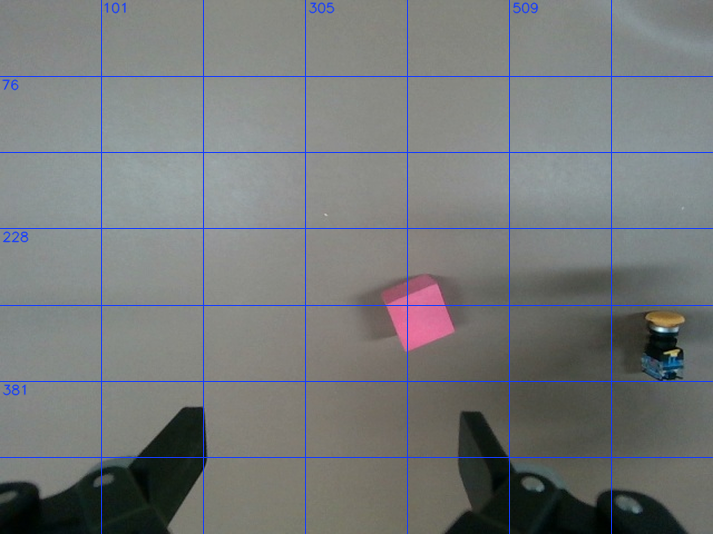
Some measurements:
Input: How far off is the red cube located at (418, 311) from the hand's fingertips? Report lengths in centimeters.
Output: 31.3 cm.
